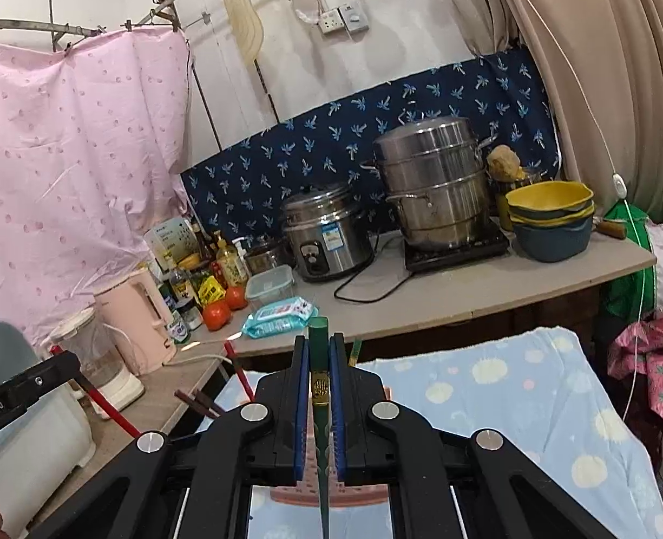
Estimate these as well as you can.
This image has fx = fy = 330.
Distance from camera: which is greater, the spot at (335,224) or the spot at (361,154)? the spot at (361,154)
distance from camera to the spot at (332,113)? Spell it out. one hundred eight centimetres
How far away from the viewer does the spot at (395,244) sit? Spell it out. one hundred fourteen centimetres
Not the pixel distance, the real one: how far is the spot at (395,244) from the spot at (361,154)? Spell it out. thirty-four centimetres
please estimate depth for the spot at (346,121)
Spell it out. one hundred eight centimetres
